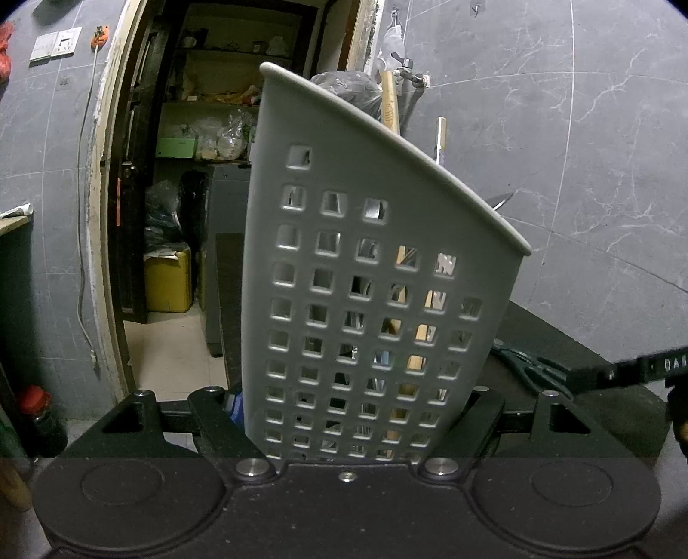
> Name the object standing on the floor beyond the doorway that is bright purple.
None is purple; the container there is yellow
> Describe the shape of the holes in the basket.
Small rounded squares
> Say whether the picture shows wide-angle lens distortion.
Yes, straight edges look curved
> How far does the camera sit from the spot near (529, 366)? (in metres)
0.309 meters.
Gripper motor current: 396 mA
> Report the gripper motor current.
396 mA
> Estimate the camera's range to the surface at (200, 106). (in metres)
1.625 meters.
